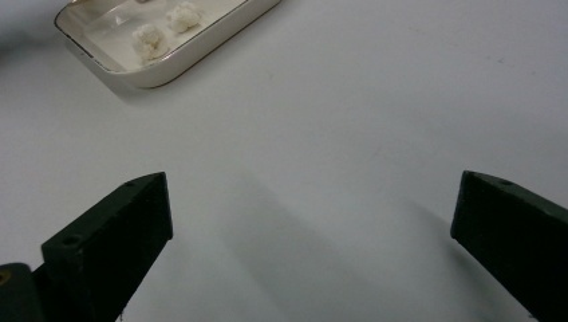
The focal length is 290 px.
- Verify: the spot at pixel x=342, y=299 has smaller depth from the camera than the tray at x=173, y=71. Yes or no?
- Yes.
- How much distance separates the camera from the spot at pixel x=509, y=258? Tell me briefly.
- About 6.9 centimeters from the camera.
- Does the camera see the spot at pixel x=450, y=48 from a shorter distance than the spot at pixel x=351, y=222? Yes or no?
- No.
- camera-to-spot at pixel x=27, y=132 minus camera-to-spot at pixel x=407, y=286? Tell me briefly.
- It's 8.8 centimeters deeper.
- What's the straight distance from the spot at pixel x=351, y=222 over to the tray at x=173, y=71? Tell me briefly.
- They're about 13.8 centimeters apart.
